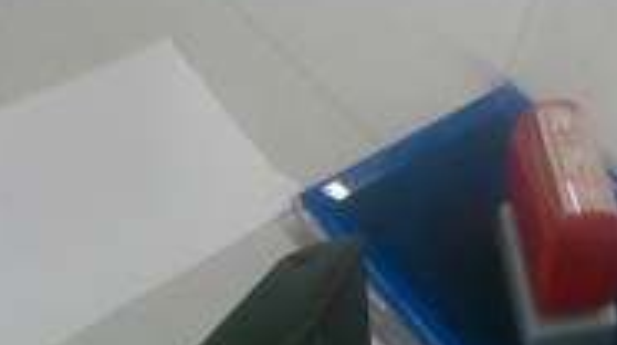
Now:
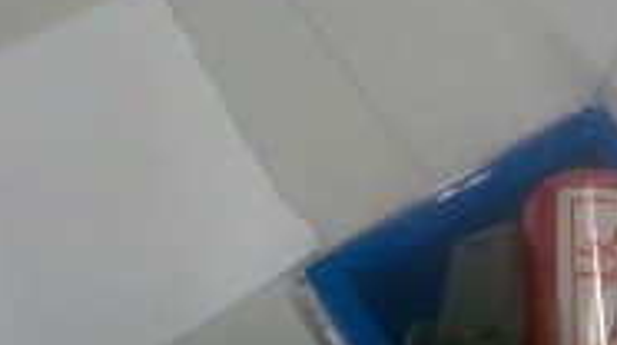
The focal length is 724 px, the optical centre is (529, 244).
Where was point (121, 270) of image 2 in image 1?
[152, 222]
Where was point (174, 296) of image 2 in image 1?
[195, 236]
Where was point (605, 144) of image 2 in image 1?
[514, 109]
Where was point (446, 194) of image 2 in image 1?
[401, 142]
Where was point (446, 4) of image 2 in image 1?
[392, 43]
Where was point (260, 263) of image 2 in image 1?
[261, 211]
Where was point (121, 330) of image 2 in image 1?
[154, 260]
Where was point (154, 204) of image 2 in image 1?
[176, 179]
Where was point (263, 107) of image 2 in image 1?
[258, 114]
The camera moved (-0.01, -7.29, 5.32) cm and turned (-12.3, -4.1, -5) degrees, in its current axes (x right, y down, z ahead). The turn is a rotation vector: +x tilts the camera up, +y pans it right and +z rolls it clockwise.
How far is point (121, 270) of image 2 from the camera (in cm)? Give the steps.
Same point in image 1: (152, 222)
Lens distortion: small
With the camera's turn undone = (152, 222) rotated by (12.3, 4.1, 5) degrees = (214, 35)
Shift in y = 35 - 270 = -235 px
Pixels from centre = 35 - 244 = -209 px
Depth = (focal length * move down - pixels from centre * move ahead) / shift = (724 * (-7.29) - (-209) * 5.32) / (-235) = (-5277.96 - (-1111.88)) / (-235) = -4166.08 / (-235) = 17.7 cm
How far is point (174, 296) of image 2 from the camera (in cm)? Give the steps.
Same point in image 1: (195, 236)
Lens distortion: small
With the camera's turn undone = (195, 236) rotated by (12.3, 4.1, 5) degrees = (256, 53)
Shift in y = 53 - 296 = -243 px
Pixels from centre = 53 - 244 = -191 px
Depth = (focal length * move down - pixels from centre * move ahead) / shift = (724 * (-7.29) - (-191) * 5.32) / (-243) = (-5277.96 - (-1016.12)) / (-243) = -4261.84 / (-243) = 17.5 cm
